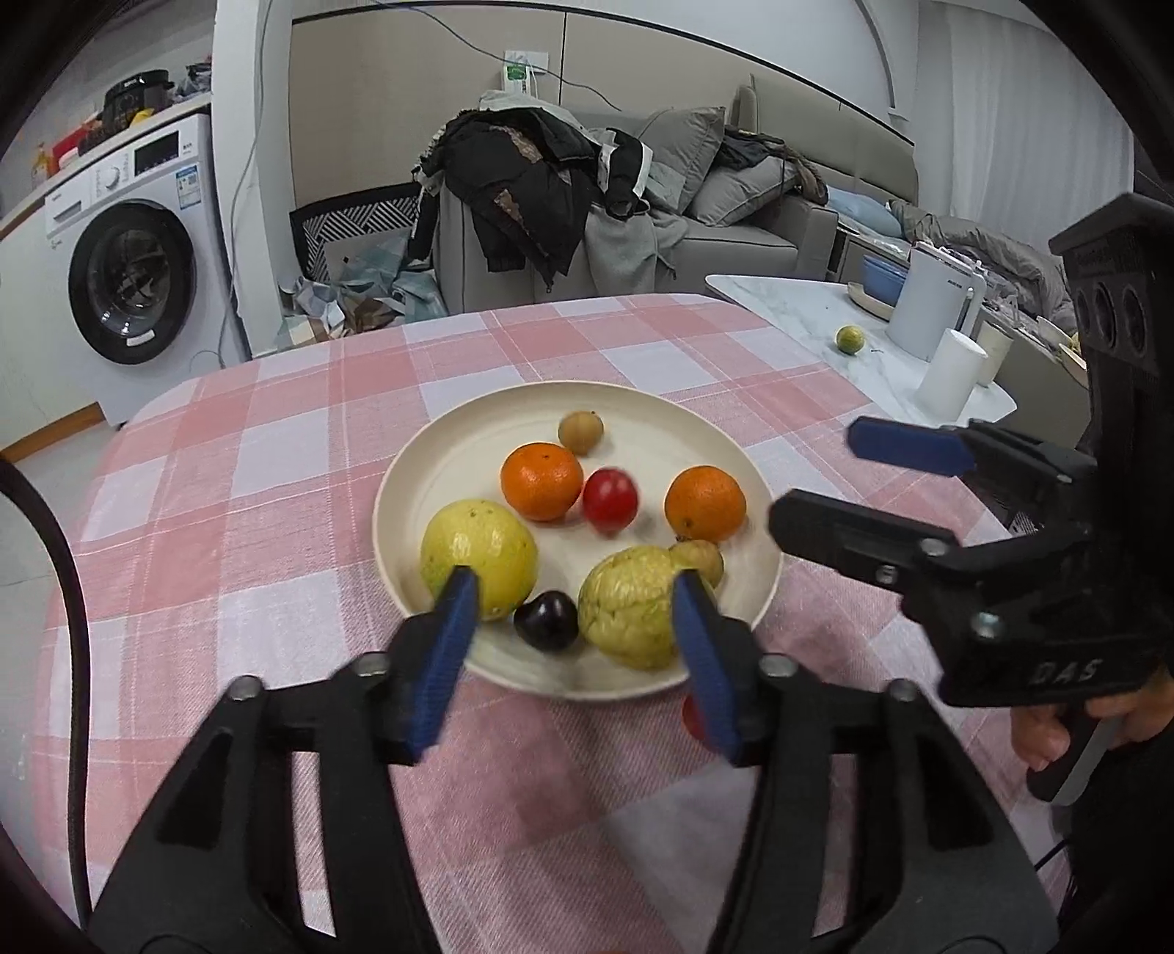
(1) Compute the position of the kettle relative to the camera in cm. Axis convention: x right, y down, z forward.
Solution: [68.6, -30.8, 63.7]
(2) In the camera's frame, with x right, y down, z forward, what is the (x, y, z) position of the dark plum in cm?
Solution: [-1.1, 6.0, 16.2]
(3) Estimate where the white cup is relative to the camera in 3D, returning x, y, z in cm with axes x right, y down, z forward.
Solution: [56.5, -13.4, 49.5]
